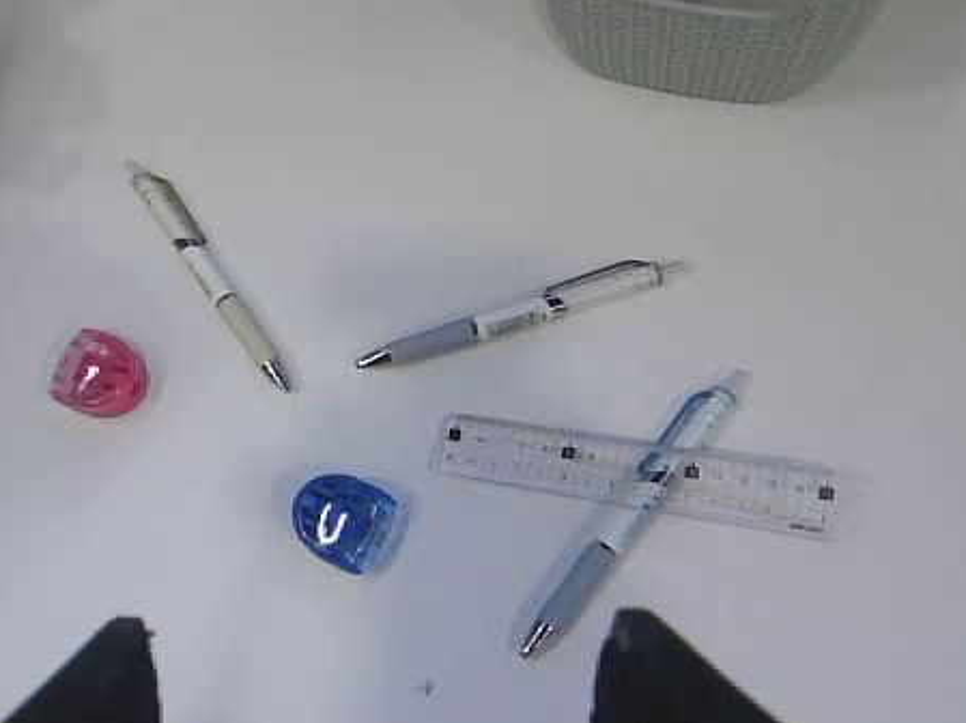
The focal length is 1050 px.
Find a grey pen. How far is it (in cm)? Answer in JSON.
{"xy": [698, 420], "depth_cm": 43.4}
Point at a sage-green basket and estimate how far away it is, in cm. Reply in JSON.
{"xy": [754, 26], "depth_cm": 41.8}
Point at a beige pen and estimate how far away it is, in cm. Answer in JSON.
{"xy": [155, 192], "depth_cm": 51.1}
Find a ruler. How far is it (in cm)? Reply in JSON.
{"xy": [769, 493], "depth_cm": 42.4}
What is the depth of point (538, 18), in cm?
51.6
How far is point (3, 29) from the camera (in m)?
0.569
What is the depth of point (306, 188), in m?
0.508
